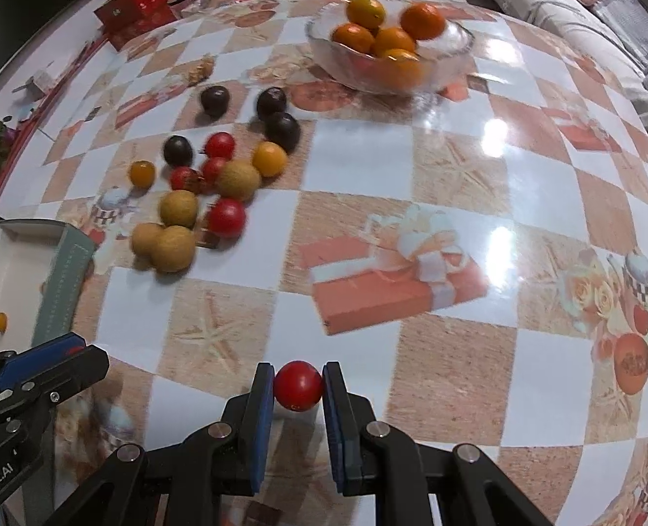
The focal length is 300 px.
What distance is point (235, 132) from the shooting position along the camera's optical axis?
0.688 ft

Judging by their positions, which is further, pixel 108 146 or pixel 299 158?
pixel 108 146

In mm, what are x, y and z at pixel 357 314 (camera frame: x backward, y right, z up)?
(-150, 17, -26)

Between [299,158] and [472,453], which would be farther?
[299,158]

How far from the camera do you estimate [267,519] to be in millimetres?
115

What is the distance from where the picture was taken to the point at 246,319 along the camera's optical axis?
0.157 meters

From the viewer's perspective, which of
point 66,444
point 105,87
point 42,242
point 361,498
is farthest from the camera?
point 105,87

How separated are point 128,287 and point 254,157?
122 millimetres

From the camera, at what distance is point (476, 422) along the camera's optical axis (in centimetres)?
12.3

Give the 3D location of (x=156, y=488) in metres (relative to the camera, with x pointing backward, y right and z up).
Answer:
(-0.054, -0.043, -0.058)

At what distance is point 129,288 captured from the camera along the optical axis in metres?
0.175

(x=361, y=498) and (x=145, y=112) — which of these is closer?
(x=361, y=498)

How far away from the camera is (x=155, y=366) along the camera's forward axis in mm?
153

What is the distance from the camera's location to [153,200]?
19.9cm

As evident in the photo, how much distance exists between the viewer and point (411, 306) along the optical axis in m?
0.149

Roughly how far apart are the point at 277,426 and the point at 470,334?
0.359 ft

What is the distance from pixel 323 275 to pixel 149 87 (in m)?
0.311

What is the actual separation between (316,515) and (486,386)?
11.0 centimetres

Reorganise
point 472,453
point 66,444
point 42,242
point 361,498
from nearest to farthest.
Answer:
point 472,453
point 361,498
point 66,444
point 42,242

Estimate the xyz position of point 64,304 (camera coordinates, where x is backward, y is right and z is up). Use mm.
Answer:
(-162, -193, -25)

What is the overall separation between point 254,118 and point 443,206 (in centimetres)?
15.2

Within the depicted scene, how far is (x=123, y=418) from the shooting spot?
142mm

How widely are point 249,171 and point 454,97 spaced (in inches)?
6.69
